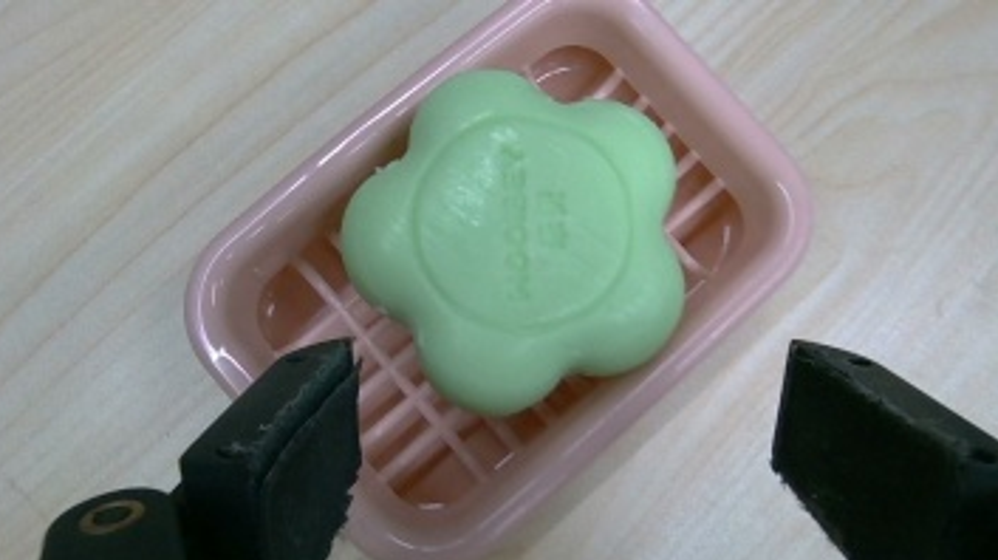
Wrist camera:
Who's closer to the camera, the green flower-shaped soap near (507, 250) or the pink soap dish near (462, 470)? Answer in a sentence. Of the pink soap dish near (462, 470) and the green flower-shaped soap near (507, 250), the one nearer the lens is the green flower-shaped soap.
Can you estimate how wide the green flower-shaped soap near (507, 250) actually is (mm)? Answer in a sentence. The green flower-shaped soap near (507, 250) is roughly 62 mm across.
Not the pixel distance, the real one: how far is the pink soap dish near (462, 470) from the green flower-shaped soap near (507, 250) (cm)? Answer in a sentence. The pink soap dish near (462, 470) and the green flower-shaped soap near (507, 250) are 5.8 cm apart.
